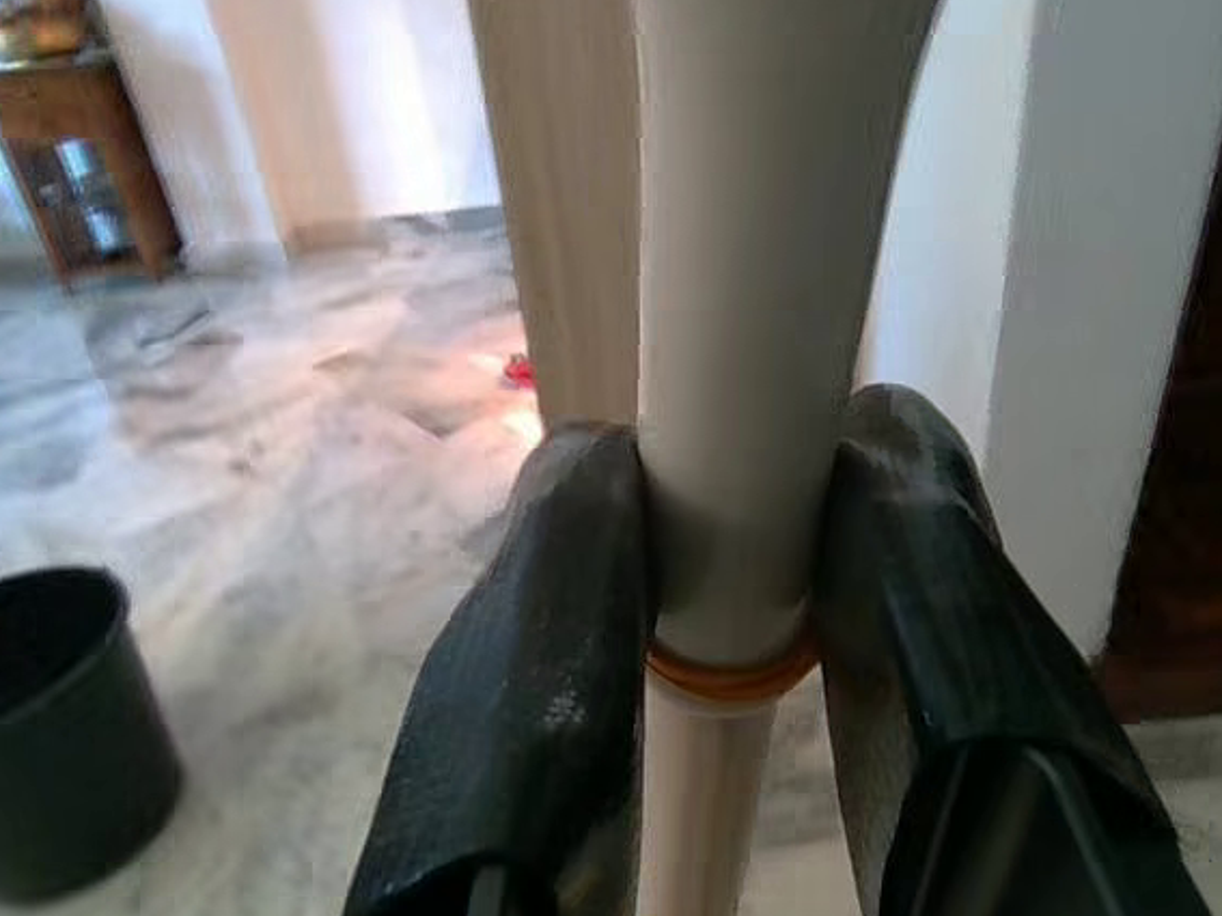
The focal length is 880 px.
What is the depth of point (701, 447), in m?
0.081
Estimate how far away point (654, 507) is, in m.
0.087
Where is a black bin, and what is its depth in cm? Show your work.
Location: (54, 761)
Opposite edges: (75, 567), (75, 891)
Span in the image = 891 - 567 = 324 px
Real span ~ 32.4 cm
Distance = focal length * real span / span in the image = 880 * 32.4 / 324 = 88.0 cm
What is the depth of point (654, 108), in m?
0.068
